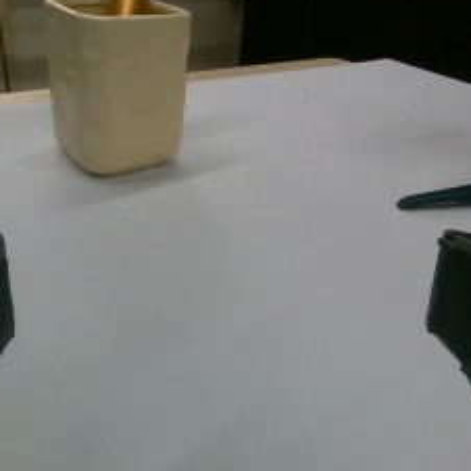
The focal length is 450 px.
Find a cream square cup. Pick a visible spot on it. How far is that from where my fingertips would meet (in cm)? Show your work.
Where the fingertips would meet: pixel (216, 246), depth: about 11.2 cm
Cream square cup: pixel (117, 55), depth: about 27.5 cm
Forward = object depth - fingertip depth = 27.5 - 11.2 = 16.3 cm
Right of the fingertips: about -4.5 cm
Down from the fingertips: about -10.7 cm
Distance = sqrt(forward^2 + right^2 + down^2) = sqrt(16.3^2 + (-4.5)^2 + (-10.7)^2) = 20.0 cm
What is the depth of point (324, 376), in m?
0.19
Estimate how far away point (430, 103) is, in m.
0.53
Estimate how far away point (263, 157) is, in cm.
37.5
